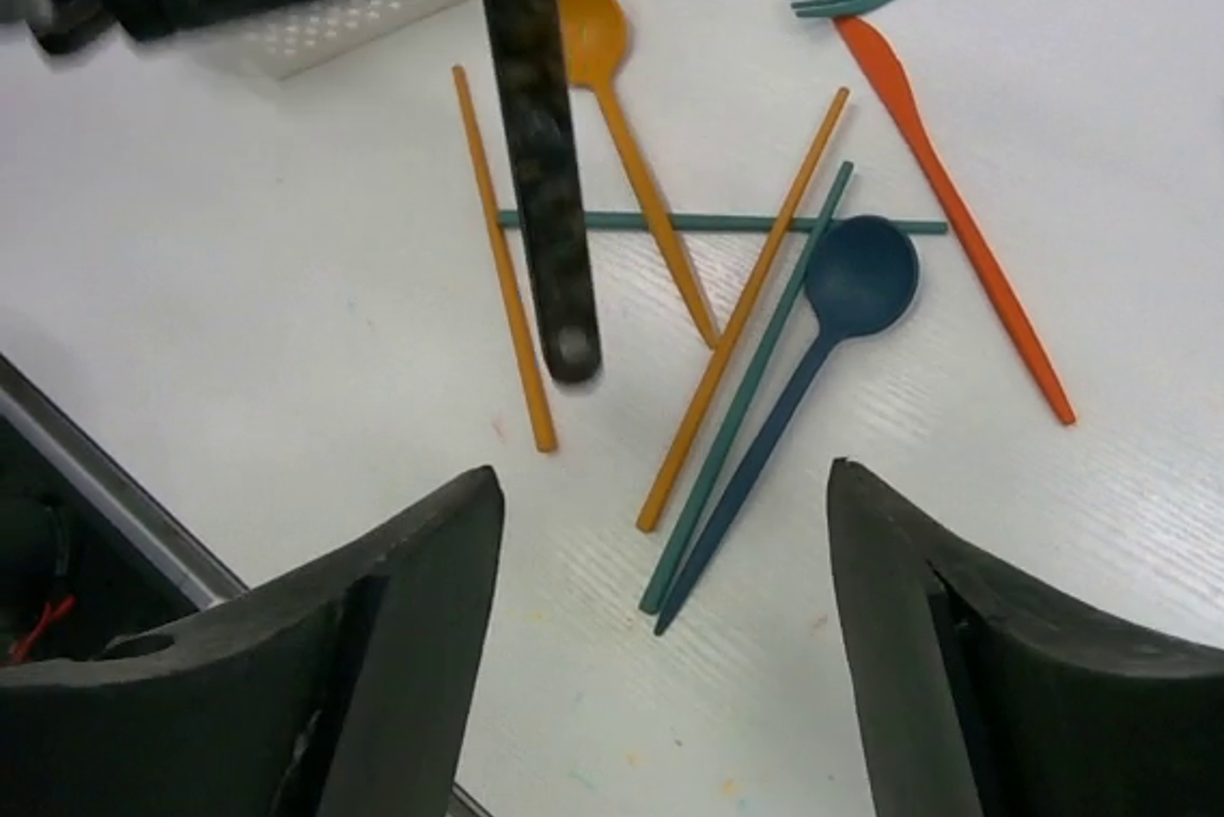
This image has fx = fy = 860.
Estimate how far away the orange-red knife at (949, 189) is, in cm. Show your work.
Physical size ≈ 17.6 cm
Edges: (853, 18), (1075, 413)
Size in pixels = √((1075 - 853)² + (413 - 18)²) = 453 px
Depth = focal length · physical size / size in pixels = 860 · 17.6 / 453 = 33.4 cm
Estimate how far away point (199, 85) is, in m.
0.438
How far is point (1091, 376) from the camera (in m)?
0.293
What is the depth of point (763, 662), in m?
0.308
